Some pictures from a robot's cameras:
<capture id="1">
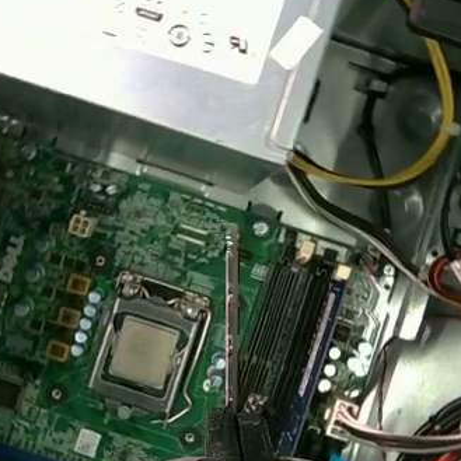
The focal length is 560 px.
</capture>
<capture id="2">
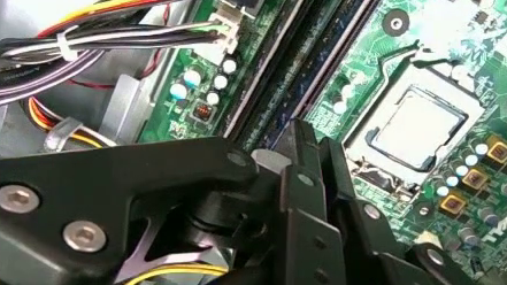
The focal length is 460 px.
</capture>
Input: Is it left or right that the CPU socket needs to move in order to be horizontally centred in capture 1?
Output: Right.
